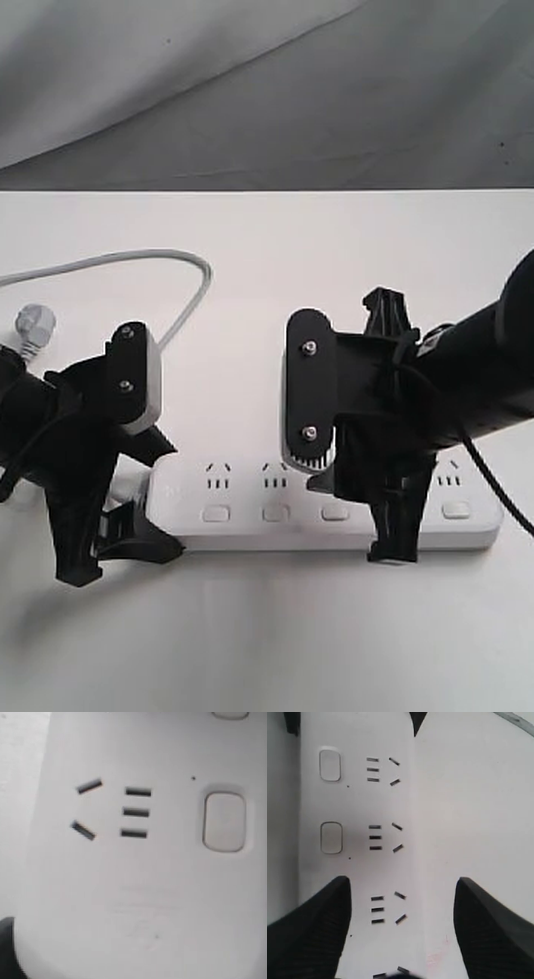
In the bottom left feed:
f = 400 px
In camera terms, does the TCP go up or down to point at the power strip @ (144, 865)? up
What's the lateral misalignment of the power strip @ (144, 865) relative to the jaws? In cm, please. 0.1 to the left
What's the camera depth reading for the power strip @ (144, 865)? In cm, please. Leave out the unit. 11.0
